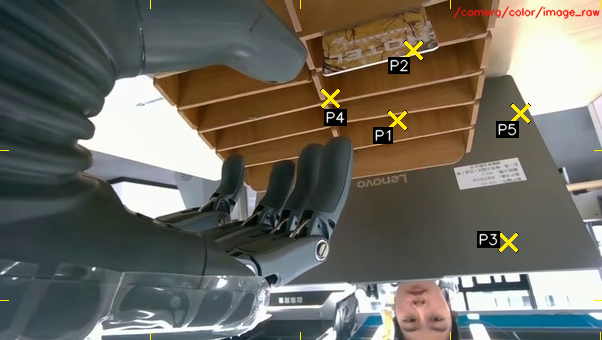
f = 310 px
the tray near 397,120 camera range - 9.0 inches
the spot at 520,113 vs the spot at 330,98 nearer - the spot at 330,98
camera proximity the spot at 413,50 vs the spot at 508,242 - the spot at 413,50
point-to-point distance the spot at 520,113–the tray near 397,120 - 7.9 inches
